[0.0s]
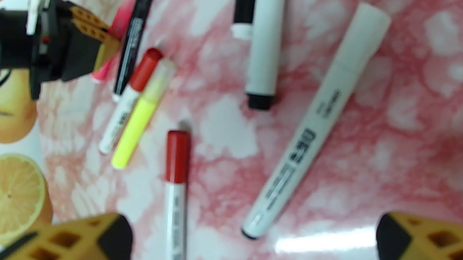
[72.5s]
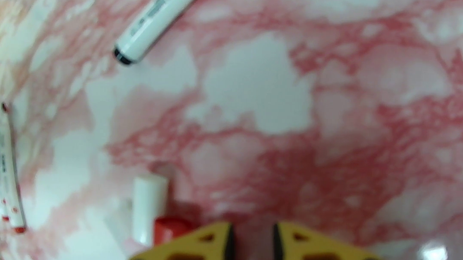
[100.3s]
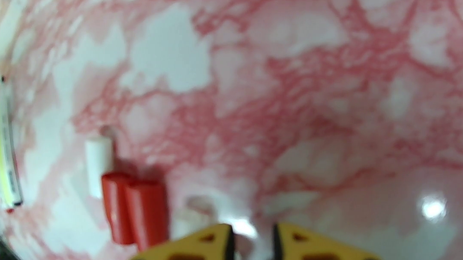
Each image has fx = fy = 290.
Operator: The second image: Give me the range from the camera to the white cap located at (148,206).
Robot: Roughly 4.3 inches.
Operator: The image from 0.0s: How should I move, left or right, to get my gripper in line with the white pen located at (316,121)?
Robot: Confirmed: right.
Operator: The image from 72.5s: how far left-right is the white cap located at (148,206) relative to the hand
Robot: Should be 1.9 inches left.
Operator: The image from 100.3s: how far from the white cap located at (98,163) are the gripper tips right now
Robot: About 3.6 inches straight-line.
